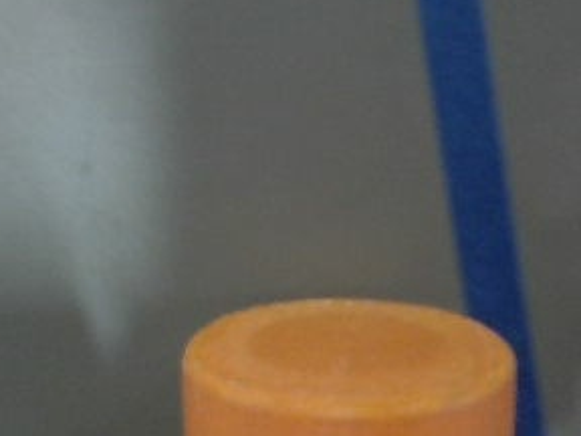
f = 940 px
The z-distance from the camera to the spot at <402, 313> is 14.8 cm.
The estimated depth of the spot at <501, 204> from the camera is 16.6 cm.
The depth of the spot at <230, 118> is 15.9 cm.
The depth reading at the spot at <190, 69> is 15.7 cm.
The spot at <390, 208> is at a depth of 16.5 cm.
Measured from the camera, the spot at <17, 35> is 15.4 cm away.
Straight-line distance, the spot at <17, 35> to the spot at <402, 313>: 7.8 cm.
